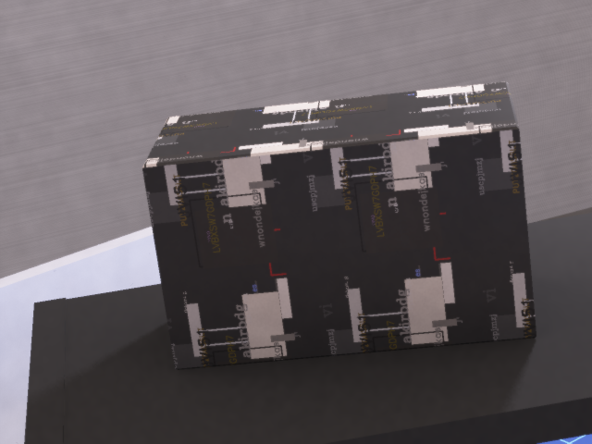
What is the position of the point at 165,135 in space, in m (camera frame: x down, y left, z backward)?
(-0.030, 0.046, -0.563)

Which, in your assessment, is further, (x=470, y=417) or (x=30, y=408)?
(x=30, y=408)

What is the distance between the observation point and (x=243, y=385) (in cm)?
53.7

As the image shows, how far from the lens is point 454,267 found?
1.759ft

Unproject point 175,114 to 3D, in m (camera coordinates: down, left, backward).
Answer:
(-0.242, 0.272, -3.598)

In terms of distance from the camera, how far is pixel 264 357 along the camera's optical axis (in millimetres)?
552

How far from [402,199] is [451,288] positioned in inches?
1.40

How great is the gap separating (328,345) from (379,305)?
0.023 meters

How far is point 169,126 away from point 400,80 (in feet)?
10.609

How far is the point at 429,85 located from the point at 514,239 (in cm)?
330.7

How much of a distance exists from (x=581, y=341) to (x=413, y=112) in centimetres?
9.7

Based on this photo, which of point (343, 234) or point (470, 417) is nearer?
point (470, 417)

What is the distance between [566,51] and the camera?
3.926 m

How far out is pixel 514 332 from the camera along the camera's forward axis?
21.36 inches

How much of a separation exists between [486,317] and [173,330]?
0.351 feet

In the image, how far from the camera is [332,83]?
12.203 feet

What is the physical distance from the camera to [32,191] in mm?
3524

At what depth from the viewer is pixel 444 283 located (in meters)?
0.538

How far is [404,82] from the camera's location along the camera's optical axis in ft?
12.424

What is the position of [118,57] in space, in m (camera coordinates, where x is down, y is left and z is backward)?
(-0.361, 0.389, -3.516)
